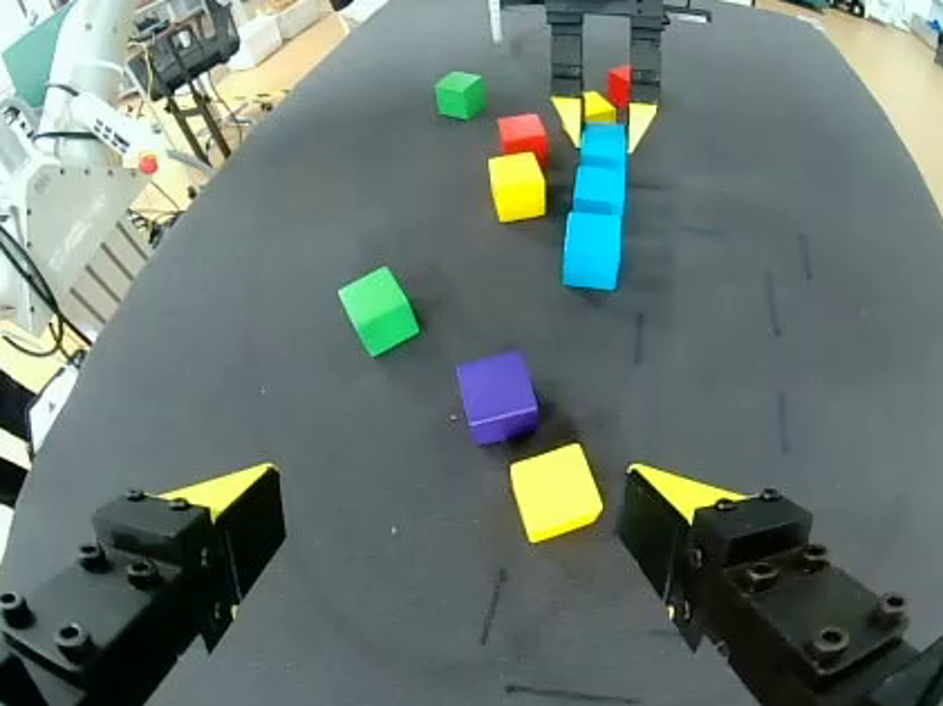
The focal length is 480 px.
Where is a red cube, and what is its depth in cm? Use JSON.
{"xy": [523, 133], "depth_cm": 30.9}
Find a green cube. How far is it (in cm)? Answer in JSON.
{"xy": [381, 317], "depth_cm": 23.5}
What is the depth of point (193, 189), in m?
1.696
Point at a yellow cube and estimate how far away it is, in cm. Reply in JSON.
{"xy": [556, 491], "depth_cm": 17.1}
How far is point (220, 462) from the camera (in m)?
0.225
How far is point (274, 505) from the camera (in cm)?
10.5
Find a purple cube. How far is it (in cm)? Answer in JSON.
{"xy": [502, 411], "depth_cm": 19.5}
